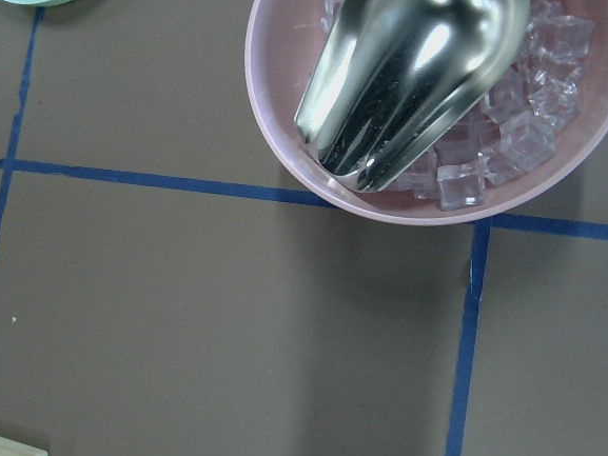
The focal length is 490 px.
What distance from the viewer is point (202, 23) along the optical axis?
40.0 centimetres

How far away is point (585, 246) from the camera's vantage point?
308 mm

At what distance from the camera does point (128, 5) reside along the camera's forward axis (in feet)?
1.38

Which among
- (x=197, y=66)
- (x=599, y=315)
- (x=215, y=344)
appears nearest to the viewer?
(x=599, y=315)

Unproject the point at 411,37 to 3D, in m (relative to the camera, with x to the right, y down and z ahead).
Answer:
(0.059, -0.105, 0.265)

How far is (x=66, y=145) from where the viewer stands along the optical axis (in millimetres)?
424

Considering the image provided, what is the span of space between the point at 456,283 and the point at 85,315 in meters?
0.29

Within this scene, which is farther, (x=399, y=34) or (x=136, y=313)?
(x=136, y=313)

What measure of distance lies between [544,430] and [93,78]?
1.437 feet

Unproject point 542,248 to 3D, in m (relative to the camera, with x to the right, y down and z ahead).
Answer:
(0.155, 0.013, 0.314)

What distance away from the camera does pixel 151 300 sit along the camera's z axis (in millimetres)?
388

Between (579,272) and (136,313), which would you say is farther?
(136,313)

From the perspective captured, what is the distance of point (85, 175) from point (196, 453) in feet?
0.79

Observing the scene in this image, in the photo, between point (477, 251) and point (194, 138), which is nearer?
point (477, 251)

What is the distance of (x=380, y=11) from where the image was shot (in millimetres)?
267

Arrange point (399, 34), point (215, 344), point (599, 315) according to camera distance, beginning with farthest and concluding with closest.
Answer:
point (215, 344) → point (599, 315) → point (399, 34)

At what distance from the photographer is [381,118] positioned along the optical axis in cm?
27.8

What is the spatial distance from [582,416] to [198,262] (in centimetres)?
28.3

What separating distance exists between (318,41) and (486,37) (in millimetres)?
121

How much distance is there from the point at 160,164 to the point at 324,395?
0.22 m

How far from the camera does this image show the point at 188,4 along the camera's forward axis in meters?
0.41

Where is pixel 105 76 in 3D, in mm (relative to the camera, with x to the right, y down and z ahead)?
(-170, -130, 420)

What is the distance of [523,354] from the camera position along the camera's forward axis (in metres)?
0.31
